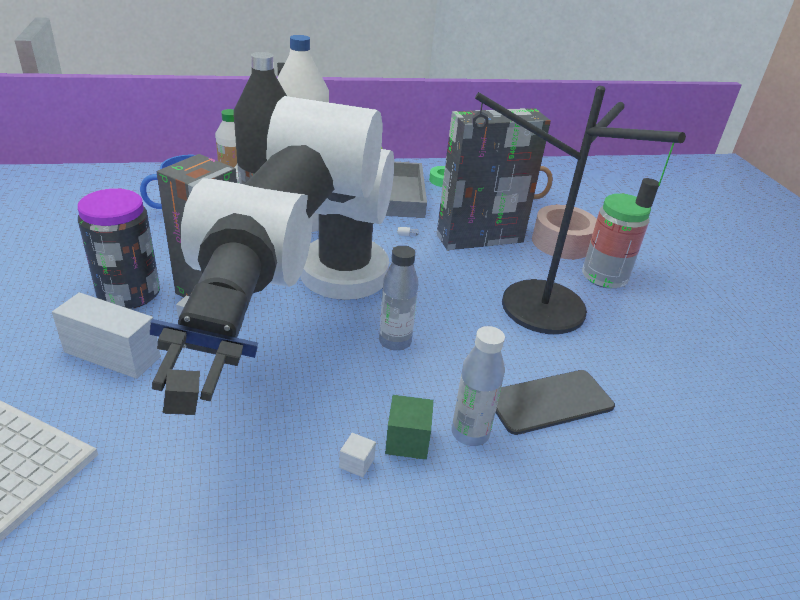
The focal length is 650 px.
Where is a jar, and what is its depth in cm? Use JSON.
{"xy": [615, 241], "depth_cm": 99.3}
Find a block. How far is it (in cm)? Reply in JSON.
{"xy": [357, 454], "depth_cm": 69.6}
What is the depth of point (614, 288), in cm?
104.8
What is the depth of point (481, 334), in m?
0.687
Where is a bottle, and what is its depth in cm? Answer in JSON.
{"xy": [399, 300], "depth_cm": 83.4}
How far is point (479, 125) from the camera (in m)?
0.830
